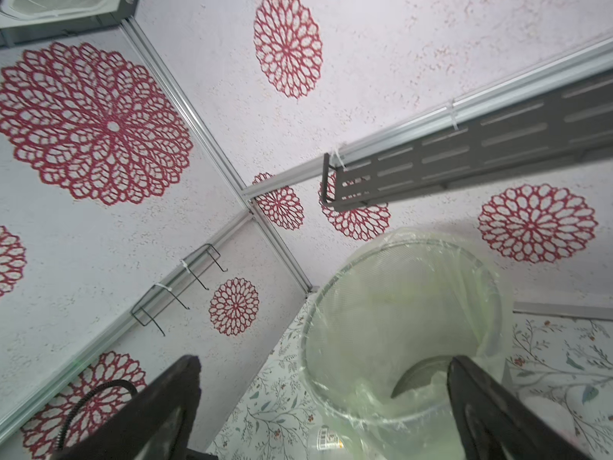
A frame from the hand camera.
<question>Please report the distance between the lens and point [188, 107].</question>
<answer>79.0 cm</answer>
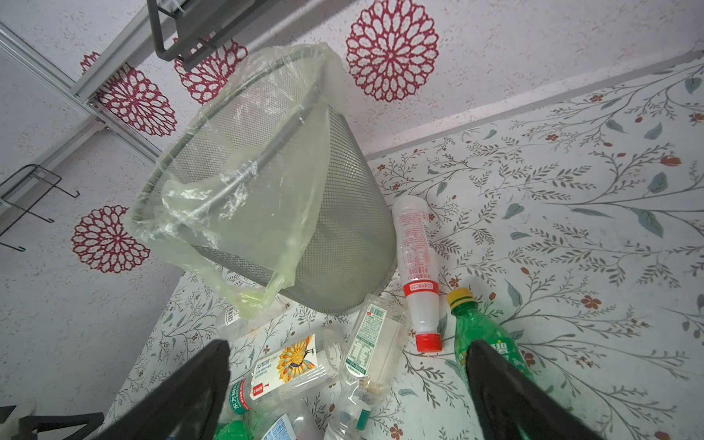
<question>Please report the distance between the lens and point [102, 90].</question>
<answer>61.7 cm</answer>
